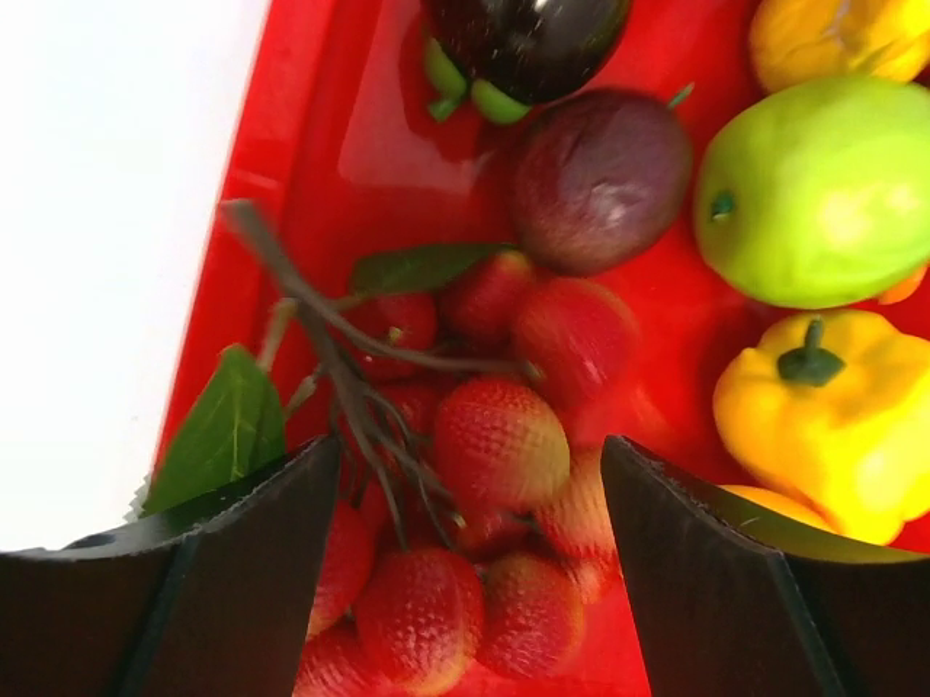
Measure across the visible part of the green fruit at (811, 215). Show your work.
Actual size ~ 7.5 cm
Edge pixels: (811, 80), (811, 308)
Size in pixels = 308 - 80 = 228 px
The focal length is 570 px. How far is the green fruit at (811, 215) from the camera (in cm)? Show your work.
Depth = focal length * actual size / size in pixels = 570 * 7.5 / 228 = 18.8 cm
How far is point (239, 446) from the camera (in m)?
0.11
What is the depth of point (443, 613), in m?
0.15
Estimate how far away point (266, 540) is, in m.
0.10
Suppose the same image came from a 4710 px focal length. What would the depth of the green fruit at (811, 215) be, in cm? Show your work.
Depth = focal length * actual size / size in pixels = 4710 * 7.5 / 228 = 154.9 cm
